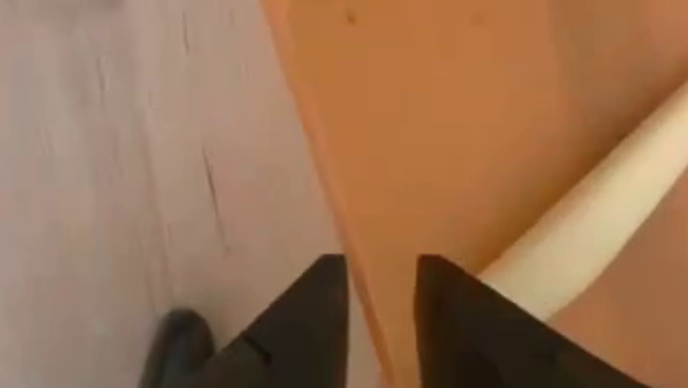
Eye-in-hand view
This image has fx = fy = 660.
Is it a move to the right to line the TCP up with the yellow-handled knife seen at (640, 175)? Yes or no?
Yes.
